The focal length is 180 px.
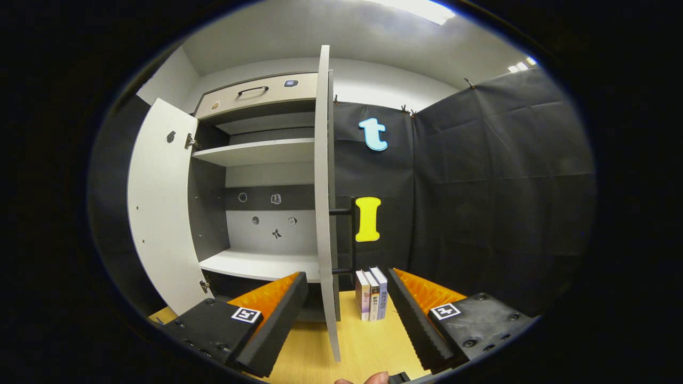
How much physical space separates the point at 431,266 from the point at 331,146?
104.9 cm

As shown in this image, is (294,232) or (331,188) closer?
(331,188)

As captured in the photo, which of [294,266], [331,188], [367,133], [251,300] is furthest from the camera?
[367,133]

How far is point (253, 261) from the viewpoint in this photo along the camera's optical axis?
1.841 ft

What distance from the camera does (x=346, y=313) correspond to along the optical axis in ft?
2.167

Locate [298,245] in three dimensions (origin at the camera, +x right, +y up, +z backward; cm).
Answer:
(-20.3, -26.0, -74.1)

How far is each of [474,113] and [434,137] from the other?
363 mm

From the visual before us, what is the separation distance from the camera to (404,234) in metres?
1.121

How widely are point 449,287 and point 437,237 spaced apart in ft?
1.264

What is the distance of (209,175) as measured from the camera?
1.779 feet

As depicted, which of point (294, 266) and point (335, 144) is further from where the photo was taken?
point (335, 144)

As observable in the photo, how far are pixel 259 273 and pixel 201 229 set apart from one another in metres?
0.298

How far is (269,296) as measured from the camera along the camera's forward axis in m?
0.093

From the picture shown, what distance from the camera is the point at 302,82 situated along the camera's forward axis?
441 millimetres

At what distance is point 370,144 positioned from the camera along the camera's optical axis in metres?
1.072

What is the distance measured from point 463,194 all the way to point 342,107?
1010 millimetres

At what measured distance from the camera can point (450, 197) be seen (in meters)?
0.846

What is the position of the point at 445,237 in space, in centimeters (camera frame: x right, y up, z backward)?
(61.6, -27.7, -85.7)

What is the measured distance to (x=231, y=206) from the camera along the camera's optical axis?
691 mm

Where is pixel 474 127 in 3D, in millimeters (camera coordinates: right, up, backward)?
(702, 414, -638)

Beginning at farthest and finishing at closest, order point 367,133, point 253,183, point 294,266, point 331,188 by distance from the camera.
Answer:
point 367,133
point 253,183
point 294,266
point 331,188

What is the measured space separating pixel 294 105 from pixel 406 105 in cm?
113.8

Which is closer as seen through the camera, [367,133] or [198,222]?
[198,222]
